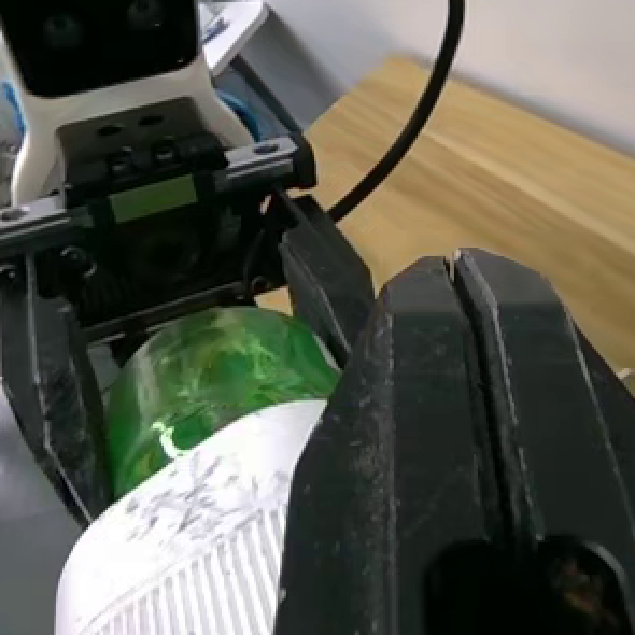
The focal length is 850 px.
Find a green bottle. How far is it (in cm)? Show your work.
Location: (227, 362)
Edges: (109, 426), (311, 331)
Size in pixels = √((311 − 109)² + (426 − 331)²) = 223 px
Real size ≈ 4.1 cm
Distance from the camera = focal length × real size / size in pixels = 850 × 4.1 / 223 = 15.6 cm
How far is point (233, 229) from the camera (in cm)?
20.6
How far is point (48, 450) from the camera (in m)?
0.141
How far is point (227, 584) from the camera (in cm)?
9.3
